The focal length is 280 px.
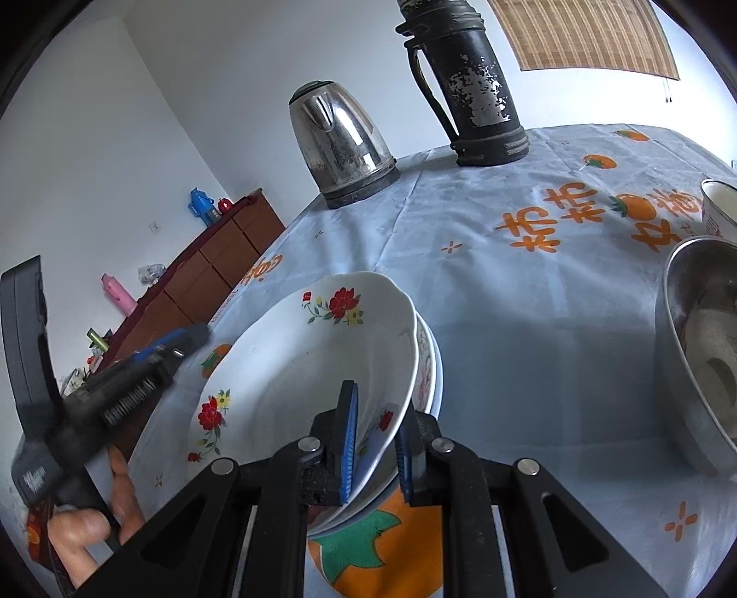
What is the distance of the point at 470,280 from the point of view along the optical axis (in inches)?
8.45

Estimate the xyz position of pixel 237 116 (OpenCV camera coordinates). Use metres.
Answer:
(-1.061, -1.587, 1.636)

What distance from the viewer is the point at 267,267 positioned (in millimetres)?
445

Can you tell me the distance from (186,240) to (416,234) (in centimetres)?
244.5

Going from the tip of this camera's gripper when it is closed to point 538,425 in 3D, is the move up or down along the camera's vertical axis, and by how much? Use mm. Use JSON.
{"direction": "down", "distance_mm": 19}

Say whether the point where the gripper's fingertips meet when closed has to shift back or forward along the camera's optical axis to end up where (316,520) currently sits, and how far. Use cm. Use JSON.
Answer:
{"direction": "back", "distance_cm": 4.3}

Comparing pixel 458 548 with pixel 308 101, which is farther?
pixel 308 101

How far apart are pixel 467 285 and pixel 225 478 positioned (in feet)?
0.66

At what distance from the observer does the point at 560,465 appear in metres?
0.10

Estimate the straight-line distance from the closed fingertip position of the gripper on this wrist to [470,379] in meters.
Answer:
0.06

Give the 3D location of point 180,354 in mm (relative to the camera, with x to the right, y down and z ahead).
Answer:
(-130, 26, 161)

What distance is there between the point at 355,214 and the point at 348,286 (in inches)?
11.51

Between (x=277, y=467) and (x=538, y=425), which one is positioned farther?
(x=538, y=425)

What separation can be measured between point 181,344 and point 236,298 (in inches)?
10.49

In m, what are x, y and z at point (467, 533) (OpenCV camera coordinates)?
(0.020, 0.046, 0.045)

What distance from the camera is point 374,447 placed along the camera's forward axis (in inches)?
3.63

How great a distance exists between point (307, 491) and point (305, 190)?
2.31m

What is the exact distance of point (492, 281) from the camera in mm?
204

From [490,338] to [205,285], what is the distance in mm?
2019

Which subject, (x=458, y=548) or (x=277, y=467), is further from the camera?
(x=277, y=467)

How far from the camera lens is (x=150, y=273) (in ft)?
5.49

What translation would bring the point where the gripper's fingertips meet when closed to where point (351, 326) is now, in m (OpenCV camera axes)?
(-0.013, -0.031, 0.038)

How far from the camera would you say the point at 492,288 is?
199 mm

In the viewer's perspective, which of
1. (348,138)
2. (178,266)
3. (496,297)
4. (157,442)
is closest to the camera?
(496,297)

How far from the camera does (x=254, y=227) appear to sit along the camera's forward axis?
212.1 cm

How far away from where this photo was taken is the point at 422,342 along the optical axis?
5.24 inches

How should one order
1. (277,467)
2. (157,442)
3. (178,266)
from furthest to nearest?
(178,266), (157,442), (277,467)
